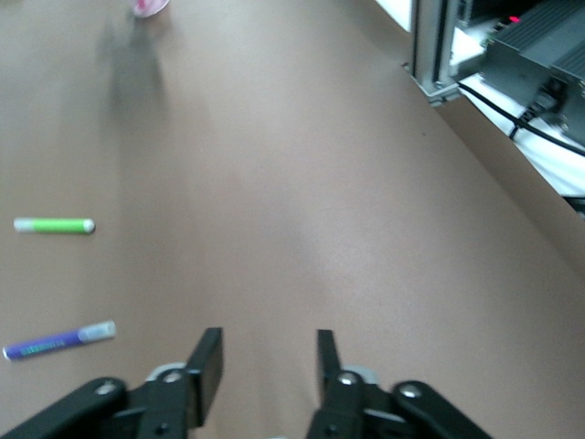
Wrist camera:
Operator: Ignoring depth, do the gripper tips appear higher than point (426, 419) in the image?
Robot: yes
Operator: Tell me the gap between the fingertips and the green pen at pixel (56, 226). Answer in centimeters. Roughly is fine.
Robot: about 43 cm
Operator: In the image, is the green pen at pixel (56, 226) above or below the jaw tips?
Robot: above
